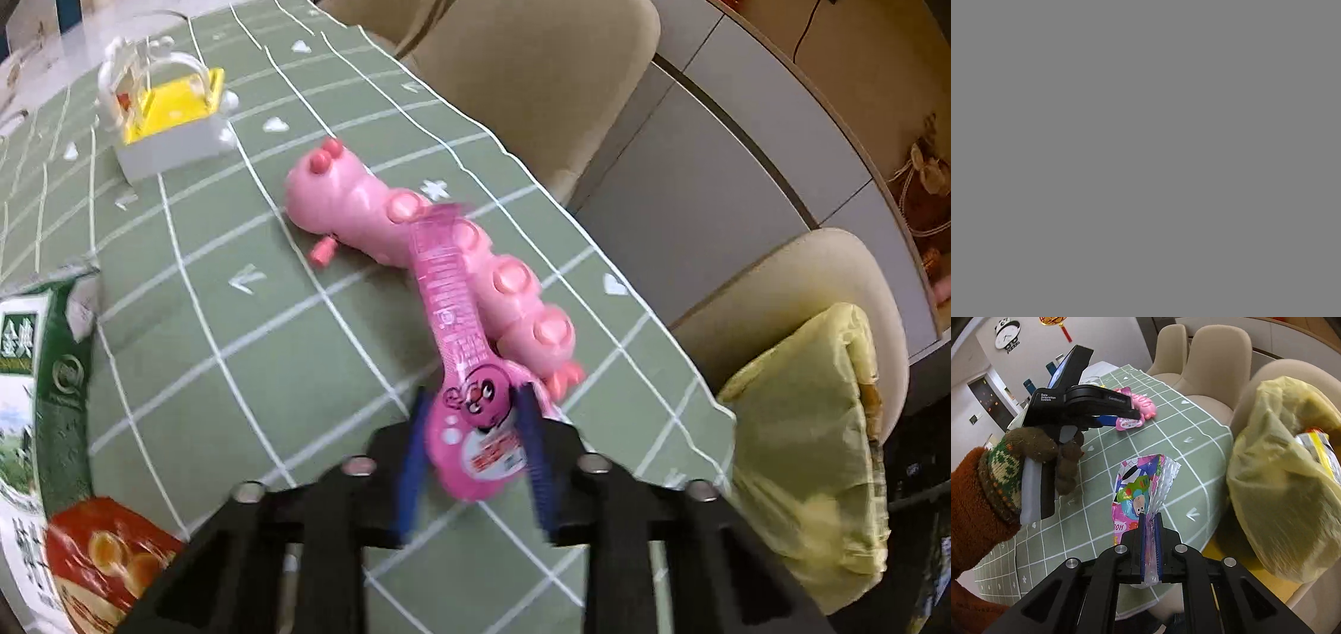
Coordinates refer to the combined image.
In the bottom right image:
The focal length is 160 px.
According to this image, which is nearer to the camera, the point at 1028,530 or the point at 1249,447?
the point at 1249,447

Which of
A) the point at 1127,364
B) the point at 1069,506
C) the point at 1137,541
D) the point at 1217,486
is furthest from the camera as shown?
the point at 1127,364

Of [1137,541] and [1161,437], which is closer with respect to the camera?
[1137,541]

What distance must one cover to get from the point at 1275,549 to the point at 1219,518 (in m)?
0.084

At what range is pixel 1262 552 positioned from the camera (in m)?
0.115

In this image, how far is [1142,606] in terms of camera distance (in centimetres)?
12.9

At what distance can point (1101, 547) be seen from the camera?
0.554 ft

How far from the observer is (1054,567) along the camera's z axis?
6.67 inches

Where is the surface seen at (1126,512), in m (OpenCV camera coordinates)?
(-0.017, 0.033, 0.135)

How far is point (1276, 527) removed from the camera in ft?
0.319

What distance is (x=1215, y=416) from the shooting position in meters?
0.726

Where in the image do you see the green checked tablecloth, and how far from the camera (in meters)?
(1199, 450), 0.199 meters

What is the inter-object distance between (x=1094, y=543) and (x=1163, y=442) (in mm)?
170

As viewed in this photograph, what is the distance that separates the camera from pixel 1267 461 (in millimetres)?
104

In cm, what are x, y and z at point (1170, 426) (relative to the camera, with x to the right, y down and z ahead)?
(4.0, -7.8, 24.5)

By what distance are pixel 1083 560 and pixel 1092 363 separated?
2113 mm

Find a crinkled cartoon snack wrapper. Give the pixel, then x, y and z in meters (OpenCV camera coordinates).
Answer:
(1140,484), at (-0.004, 0.007, 0.133)

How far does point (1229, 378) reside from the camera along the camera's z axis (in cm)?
58.5

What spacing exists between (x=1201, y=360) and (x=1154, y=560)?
938 mm

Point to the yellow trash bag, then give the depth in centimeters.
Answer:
(1284, 486), 8.6 centimeters
